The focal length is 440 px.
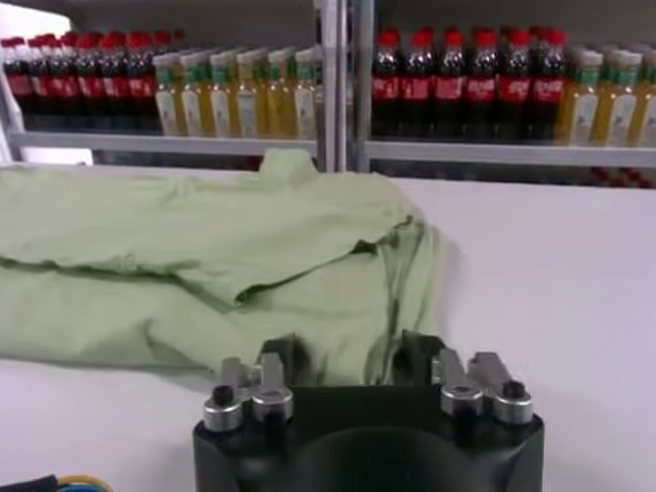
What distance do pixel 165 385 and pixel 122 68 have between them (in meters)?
1.121

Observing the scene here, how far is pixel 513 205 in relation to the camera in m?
0.458

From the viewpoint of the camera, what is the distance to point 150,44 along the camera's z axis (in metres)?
1.159

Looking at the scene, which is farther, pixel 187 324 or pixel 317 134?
pixel 317 134

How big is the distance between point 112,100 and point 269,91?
422 mm

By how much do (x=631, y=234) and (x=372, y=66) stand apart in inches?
29.74

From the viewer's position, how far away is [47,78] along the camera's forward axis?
1.179 meters

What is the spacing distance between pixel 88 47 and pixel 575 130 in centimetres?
121.7

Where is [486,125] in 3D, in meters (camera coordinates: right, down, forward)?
(0.367, -0.278, 1.008)

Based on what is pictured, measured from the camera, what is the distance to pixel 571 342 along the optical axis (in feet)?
0.856

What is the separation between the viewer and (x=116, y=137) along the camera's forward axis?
1175mm

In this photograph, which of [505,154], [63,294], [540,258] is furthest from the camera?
[505,154]

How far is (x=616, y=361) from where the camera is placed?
0.245m

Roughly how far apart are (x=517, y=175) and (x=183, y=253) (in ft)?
3.580

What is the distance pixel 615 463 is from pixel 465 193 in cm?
34.5

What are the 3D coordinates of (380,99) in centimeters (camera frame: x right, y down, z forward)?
(12.1, -33.8, 102.3)

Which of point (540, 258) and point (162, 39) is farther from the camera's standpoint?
point (162, 39)

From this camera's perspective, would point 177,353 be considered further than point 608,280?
No

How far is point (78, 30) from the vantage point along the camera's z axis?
4.817 feet

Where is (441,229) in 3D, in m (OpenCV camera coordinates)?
(0.106, -0.015, 0.409)

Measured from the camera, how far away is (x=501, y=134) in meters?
1.009

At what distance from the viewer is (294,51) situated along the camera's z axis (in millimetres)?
1105

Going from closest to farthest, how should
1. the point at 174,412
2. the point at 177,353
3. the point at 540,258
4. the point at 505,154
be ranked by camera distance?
the point at 174,412 → the point at 177,353 → the point at 540,258 → the point at 505,154
